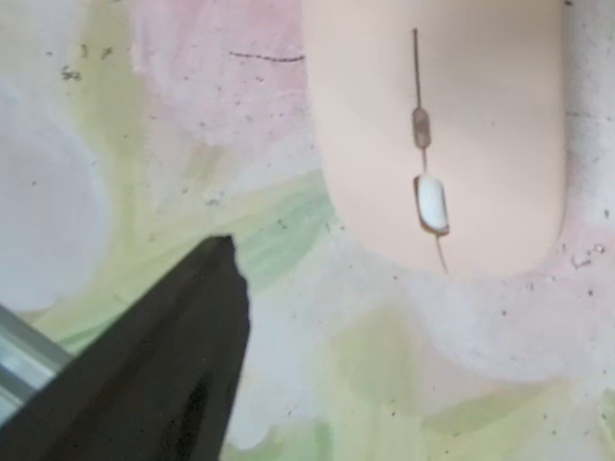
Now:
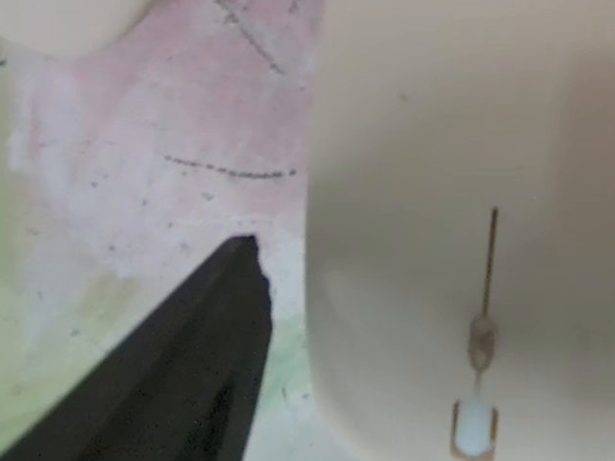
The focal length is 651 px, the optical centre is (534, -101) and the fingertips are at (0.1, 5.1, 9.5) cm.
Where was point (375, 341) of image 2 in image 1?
[355, 142]
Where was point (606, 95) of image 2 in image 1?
out of view
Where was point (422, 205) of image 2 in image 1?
[368, 36]
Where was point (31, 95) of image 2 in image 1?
[141, 17]
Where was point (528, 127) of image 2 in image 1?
out of view
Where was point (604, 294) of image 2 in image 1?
[500, 88]
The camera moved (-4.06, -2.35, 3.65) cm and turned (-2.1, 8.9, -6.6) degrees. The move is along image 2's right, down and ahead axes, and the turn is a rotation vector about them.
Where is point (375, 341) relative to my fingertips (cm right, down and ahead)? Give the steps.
Same point in image 1: (355, 142)
Lens distortion: small
With the camera's turn undone = (355, 142) rotated by (2.1, -8.9, 6.6) degrees = (216, 100)
Parallax in y = 100 - 341 = -241 px
Pixels from centre = 100 - (-101) = 201 px
Depth = (focal length × move down - pixels from centre × move ahead) / parallax = (651 × (-2.35) - 201 × 3.65) / (-241) = (-1529.85 - 733.65) / (-241) = -2263.5 / (-241) = 9.4 cm
Right of the camera ≈ -2.3 cm
Down from the camera ≈ 5.9 cm
Offset = (right, down, depth) - fingertips = (-2.3, 5.9, 9.4) - (0.1, 5.1, 9.5) = (-2.4, 0.8, -0.1) cm
Between the fingers? maybe
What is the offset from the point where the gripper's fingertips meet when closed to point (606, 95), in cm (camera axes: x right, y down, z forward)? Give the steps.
Same point in image 1: out of view, so can't triangulate
Estimated depth ≈ 8.9 cm
Right of the camera ≈ 1.0 cm
Down from the camera ≈ 2.5 cm
Offset = (right, down, depth) - fingertips = (1.0, 2.5, 8.9) - (0.1, 5.1, 9.5) = (0.9, -2.6, -0.6) cm
Between the fingers? no
